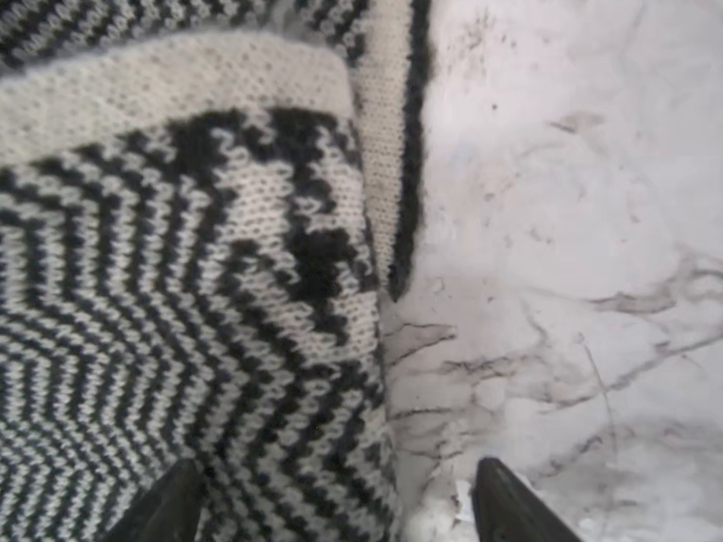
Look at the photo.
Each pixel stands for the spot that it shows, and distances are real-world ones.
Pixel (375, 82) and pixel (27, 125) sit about 8.5 cm from each other.
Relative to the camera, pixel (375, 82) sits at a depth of 10.6 cm.
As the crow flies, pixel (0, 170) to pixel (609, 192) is 15.2 cm.
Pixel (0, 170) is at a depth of 6.5 cm.
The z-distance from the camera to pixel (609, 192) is 11.0 cm.
